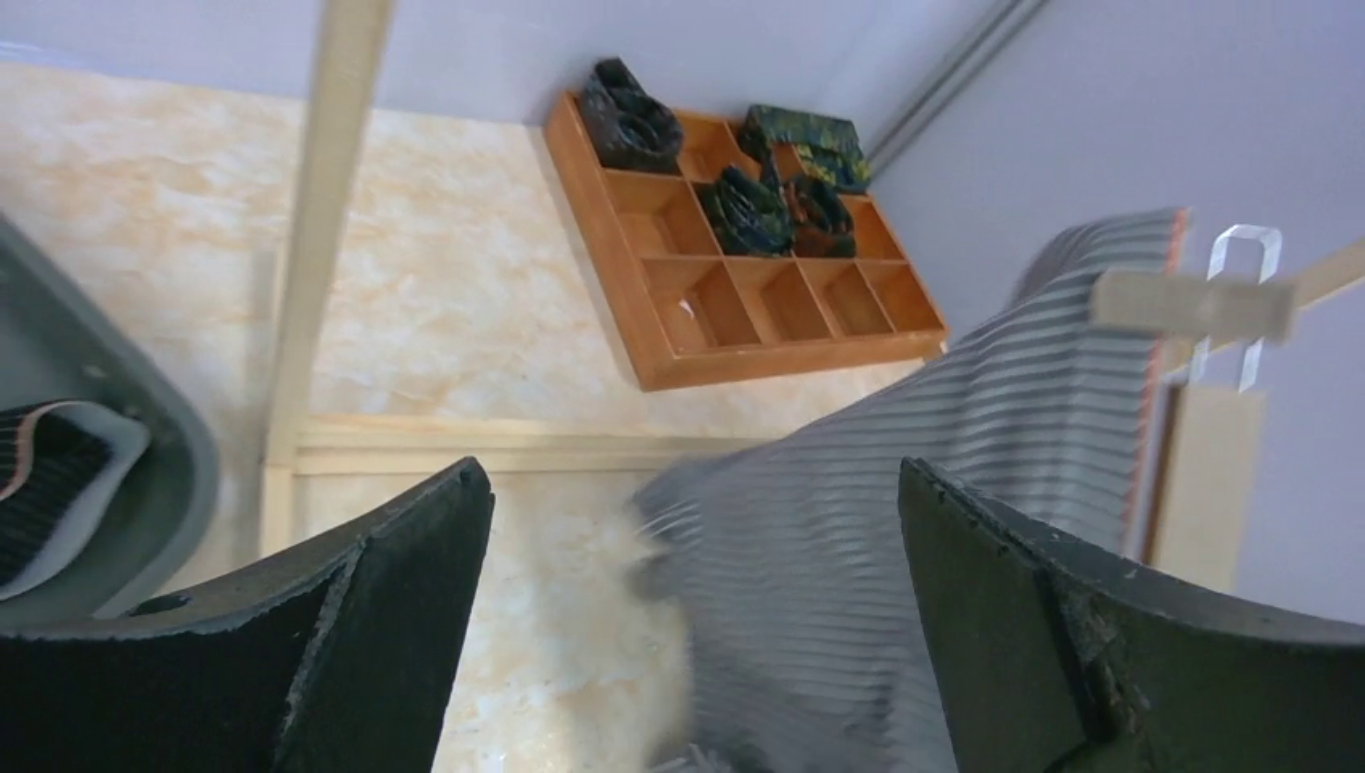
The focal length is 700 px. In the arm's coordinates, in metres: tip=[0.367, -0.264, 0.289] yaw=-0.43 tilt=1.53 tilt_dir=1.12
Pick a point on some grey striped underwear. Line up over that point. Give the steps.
Grey striped underwear: at (1021, 411)
Where the gripper would land: (434, 724)
Gap right in the image ≈ 0.135 m
Gap up in the image ≈ 0.067 m
Image right, in the arm's axes = (cos(yaw), sin(yaw)) = (cos(-0.43), sin(-0.43)) = (0.909, -0.417)
Image up, in the arm's axes = (-sin(yaw), cos(yaw)) = (0.417, 0.909)
Move = gap right × image right + gap up × image up = 0.135 × (0.909, -0.417) + 0.067 × (0.417, 0.909) = (0.151, 0.005) m
Target = tip + move = (0.367, -0.264) + (0.151, 0.005) = (0.518, -0.259) m
Length of the move = √(0.151² + 0.005²) = 0.151 m
Lined up before moving (within 0.02 m)? 0.151 ≥ 0.02, so no
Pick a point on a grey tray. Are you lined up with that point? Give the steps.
Grey tray: at (68, 358)
Where the gripper would land: (434, 724)
Gap right in the image ≈ -0.202 m
Gap up in the image ≈ 0.126 m
Image right, in the arm's axes = (cos(yaw), sin(yaw)) = (cos(-0.43), sin(-0.43)) = (0.909, -0.417)
Image up, in the arm's axes = (-sin(yaw), cos(yaw)) = (0.417, 0.909)
Move = gap right × image right + gap up × image up = -0.202 × (0.909, -0.417) + 0.126 × (0.417, 0.909) = (-0.131, 0.199) m
Target = tip + move = (0.367, -0.264) + (-0.131, 0.199) = (0.236, -0.065) m
Length of the move = √((-0.131)² + 0.199²) = 0.238 m
Lined up (within 0.02 m)? 0.238 ≥ 0.02, so no
